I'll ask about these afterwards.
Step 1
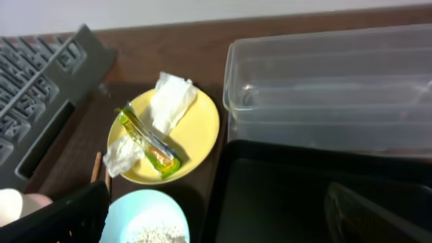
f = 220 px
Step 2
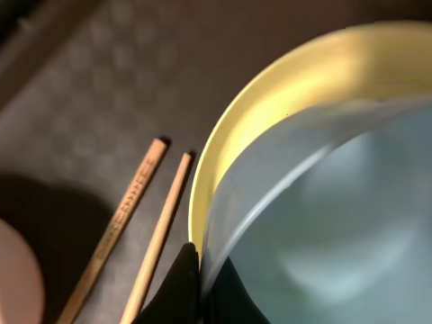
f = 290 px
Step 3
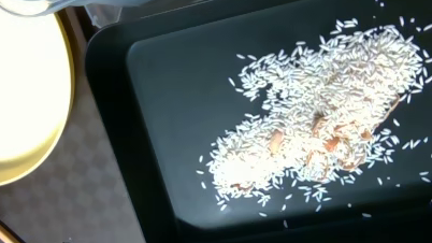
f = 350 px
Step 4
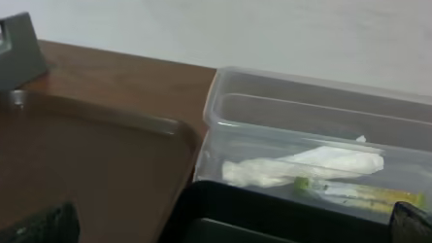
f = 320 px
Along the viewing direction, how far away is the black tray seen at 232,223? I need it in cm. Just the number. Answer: 30.2
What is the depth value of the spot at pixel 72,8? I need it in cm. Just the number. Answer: 60.9
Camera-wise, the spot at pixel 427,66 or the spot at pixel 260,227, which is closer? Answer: spot at pixel 260,227
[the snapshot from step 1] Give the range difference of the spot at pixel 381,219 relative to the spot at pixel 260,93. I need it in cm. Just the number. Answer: -31.6
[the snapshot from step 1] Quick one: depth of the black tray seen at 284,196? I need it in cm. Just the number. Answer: 28.1
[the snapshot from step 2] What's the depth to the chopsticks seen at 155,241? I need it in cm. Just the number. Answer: 15.8
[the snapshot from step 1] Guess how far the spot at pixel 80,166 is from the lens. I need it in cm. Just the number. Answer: 36.1
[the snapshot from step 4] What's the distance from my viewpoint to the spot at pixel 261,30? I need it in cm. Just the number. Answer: 56.7
